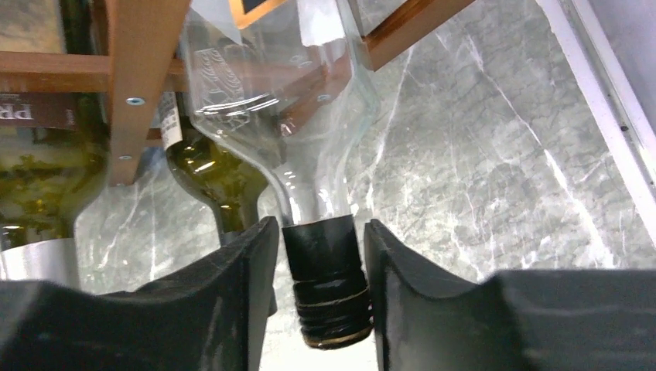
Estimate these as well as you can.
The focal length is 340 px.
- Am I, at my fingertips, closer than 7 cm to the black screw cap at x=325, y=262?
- Yes.
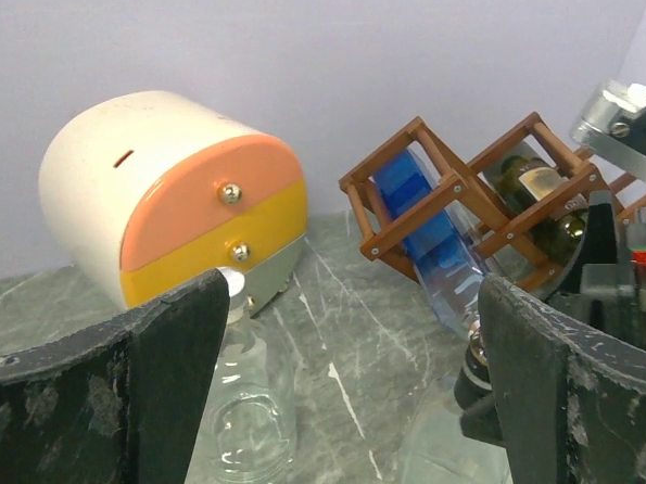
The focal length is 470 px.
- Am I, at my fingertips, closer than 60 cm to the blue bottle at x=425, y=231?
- Yes.
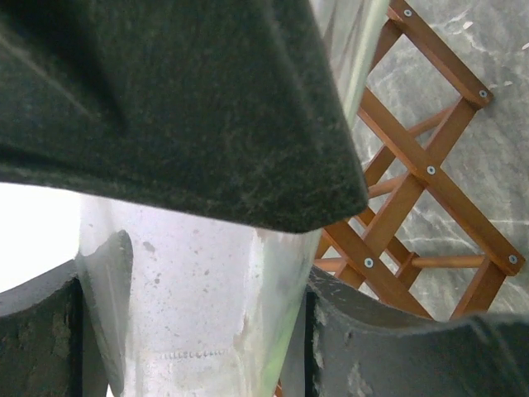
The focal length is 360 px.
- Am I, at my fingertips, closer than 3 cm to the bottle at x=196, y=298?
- No.
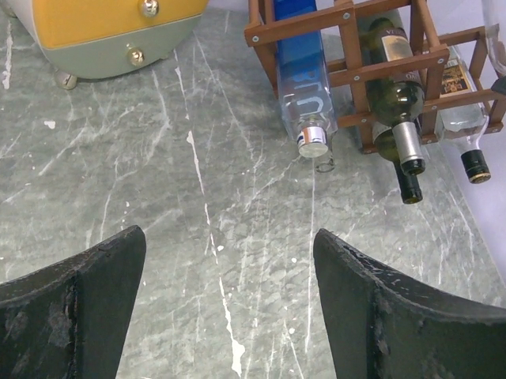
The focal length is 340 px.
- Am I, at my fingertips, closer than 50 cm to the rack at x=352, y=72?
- Yes.
